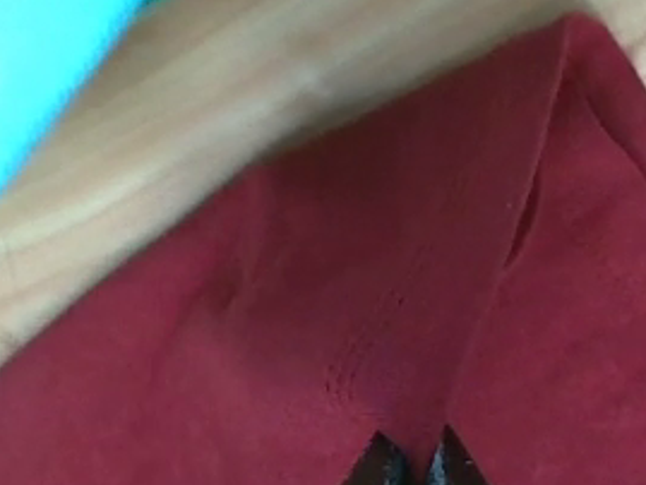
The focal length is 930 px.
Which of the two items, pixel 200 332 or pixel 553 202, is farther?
pixel 200 332

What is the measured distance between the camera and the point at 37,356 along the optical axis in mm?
293

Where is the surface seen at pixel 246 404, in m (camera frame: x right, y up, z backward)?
(-0.022, -0.048, -0.276)

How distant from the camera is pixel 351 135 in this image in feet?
0.794

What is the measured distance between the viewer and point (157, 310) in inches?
10.95

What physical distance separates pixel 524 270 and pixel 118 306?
11.9cm

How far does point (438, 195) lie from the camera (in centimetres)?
22.6

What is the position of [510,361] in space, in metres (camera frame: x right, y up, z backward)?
(0.051, -0.032, -0.248)

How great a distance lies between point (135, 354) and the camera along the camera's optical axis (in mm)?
286

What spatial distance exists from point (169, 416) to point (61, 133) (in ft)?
0.295

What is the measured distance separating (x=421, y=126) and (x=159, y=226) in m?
0.083

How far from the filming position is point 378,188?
235 millimetres

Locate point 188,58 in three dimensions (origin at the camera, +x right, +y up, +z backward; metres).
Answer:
(-0.034, 0.047, -0.251)

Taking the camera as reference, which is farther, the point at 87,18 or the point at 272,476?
the point at 272,476

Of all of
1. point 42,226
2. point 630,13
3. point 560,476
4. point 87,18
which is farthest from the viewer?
point 42,226

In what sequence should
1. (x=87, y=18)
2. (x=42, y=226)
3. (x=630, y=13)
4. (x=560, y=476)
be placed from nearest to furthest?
(x=87, y=18)
(x=630, y=13)
(x=560, y=476)
(x=42, y=226)

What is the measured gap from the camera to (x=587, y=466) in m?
0.250

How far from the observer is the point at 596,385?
243mm

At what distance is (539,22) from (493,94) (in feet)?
0.068

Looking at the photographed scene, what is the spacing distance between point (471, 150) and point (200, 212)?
81 mm

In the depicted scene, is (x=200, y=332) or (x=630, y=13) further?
(x=200, y=332)

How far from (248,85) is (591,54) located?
0.088 meters

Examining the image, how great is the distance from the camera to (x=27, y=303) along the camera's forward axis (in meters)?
0.290
